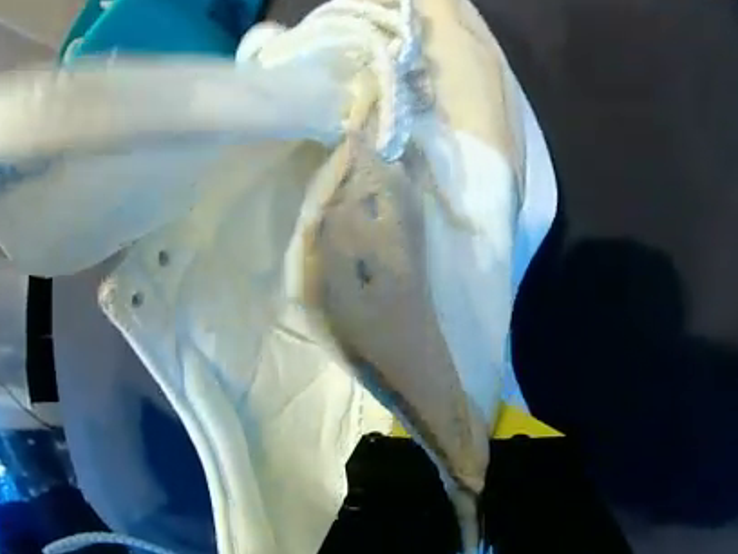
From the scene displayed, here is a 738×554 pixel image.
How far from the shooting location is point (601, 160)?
0.530 feet

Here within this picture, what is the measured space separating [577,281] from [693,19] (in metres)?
0.192

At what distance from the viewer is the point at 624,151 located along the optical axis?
15.5cm

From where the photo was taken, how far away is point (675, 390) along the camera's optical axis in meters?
0.137

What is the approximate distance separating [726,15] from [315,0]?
12.69 inches

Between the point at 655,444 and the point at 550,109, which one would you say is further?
the point at 550,109

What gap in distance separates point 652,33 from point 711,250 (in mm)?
138

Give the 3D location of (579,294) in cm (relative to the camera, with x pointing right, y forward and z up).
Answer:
(10.1, 16.5, -0.9)

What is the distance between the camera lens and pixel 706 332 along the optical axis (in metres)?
0.131

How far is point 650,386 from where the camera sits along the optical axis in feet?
0.474

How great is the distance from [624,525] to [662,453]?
0.050 meters

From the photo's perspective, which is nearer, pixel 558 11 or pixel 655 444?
pixel 655 444

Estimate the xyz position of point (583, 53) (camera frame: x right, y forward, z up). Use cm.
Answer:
(11.5, 16.6, 13.1)

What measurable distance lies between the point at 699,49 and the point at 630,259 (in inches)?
5.68

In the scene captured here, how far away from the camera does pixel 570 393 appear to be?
16.4cm

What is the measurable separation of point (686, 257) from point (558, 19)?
0.164m

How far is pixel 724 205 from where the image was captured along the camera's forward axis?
127 millimetres

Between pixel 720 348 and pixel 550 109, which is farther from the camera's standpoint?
pixel 550 109

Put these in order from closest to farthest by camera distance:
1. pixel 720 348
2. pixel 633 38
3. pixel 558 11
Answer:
pixel 720 348
pixel 633 38
pixel 558 11

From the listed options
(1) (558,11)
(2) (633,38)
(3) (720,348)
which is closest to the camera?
(3) (720,348)

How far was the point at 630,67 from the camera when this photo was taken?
0.501ft

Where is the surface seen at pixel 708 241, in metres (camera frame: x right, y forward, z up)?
(0.164, 0.132, 0.016)

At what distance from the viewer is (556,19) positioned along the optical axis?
0.571 feet
